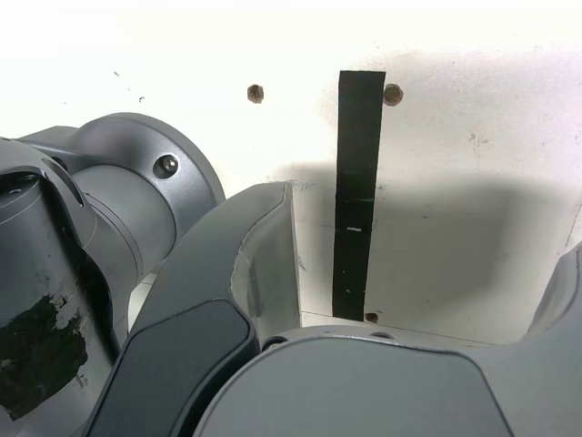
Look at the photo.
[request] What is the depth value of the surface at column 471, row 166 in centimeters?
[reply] 16.2
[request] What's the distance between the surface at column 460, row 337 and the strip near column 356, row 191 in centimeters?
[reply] 11.4
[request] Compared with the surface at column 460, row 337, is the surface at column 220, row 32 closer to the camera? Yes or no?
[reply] Yes
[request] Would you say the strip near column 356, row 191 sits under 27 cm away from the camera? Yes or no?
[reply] Yes
